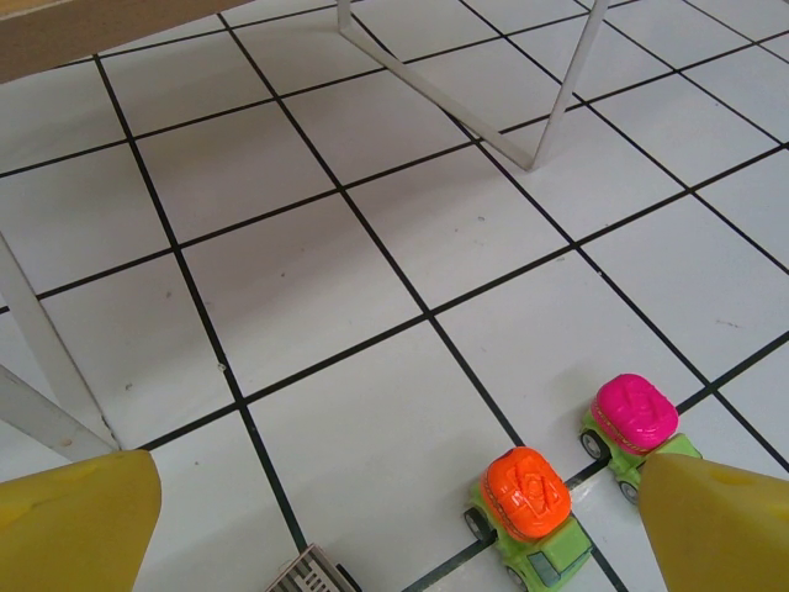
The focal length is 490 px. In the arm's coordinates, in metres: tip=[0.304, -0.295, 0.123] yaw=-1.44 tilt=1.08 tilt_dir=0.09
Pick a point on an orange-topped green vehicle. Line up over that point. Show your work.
Orange-topped green vehicle: pixel (519, 502)
Where the gripper would land: (374, 558)
Gap right in the picture ~ 0.048 m
Gap up in the picture ~ 0.014 m
Picture right, in the arm's axes = (cos(yaw), sin(yaw)) = (cos(-1.44), sin(-1.44)) = (0.130, -0.991)
Picture up, in the arm's axes = (-sin(yaw), cos(yaw)) = (0.991, 0.130)
Move = gap right * picture right + gap up * picture up = 0.048 * (0.130, -0.991) + 0.014 * (0.991, 0.130) = (0.020, -0.046) m
Goal = tip + move = (0.304, -0.295) + (0.020, -0.046) = (0.324, -0.341) m
Distance to move = sqrt(0.020**2 + (-0.046)**2) = 0.050 m
Already lined up (within 0.02 m)? 0.050 >= 0.02, so no
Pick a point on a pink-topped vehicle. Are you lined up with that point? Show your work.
Pink-topped vehicle: pixel (631, 422)
Where the gripper would land: (374, 558)
Gap right in the picture ~ 0.098 m
Gap up in the picture ~ 0.044 m
Picture right, in the arm's axes = (cos(yaw), sin(yaw)) = (cos(-1.44), sin(-1.44)) = (0.130, -0.991)
Picture up, in the arm's axes = (-sin(yaw), cos(yaw)) = (0.991, 0.130)
Move = gap right * picture right + gap up * picture up = 0.098 * (0.130, -0.991) + 0.044 * (0.991, 0.130) = (0.056, -0.091) m
Goal = tip + move = (0.304, -0.295) + (0.056, -0.091) = (0.360, -0.386) m
Distance to move = sqrt(0.056**2 + (-0.091)**2) = 0.107 m
Lined up (within 0.02 m)? 0.107 >= 0.02, so no
